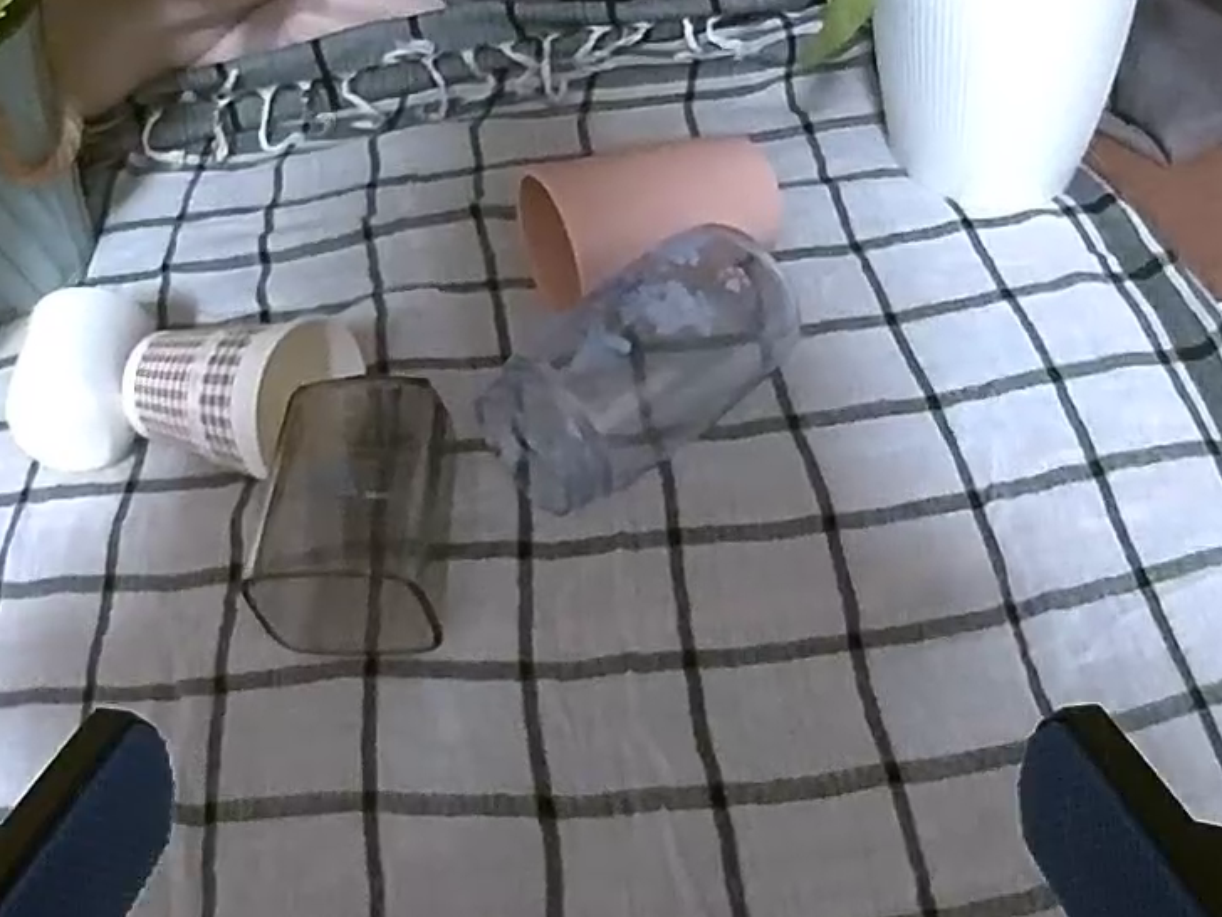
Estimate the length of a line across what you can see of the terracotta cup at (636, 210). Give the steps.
Physical size ≈ 12.2 cm
Edge pixels: (520, 245), (773, 170)
Apparent size = √((773 − 520)² + (245 − 170)²) = 264 px
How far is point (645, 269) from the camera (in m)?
0.39
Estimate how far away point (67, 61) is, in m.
0.54
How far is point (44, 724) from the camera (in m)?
0.35
